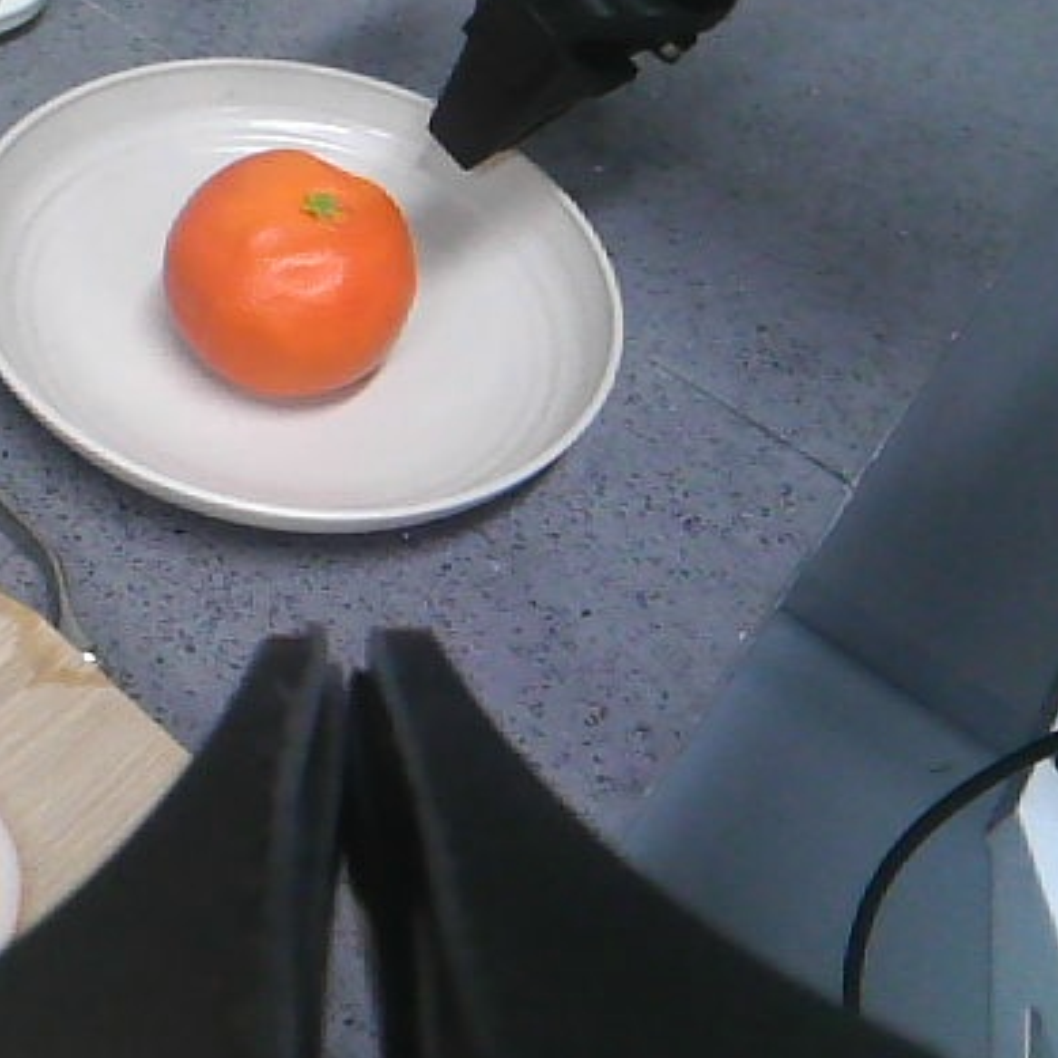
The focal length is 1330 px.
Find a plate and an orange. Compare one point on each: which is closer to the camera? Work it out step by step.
Plate: at (496, 376), depth ≈ 41.2 cm
Orange: at (292, 251), depth ≈ 35.6 cm
Depths: 35.6 < 41.2
Closer to the camera: orange
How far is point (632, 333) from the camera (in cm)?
44.1
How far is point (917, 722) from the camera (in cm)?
141.5
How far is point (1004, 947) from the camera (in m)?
0.449
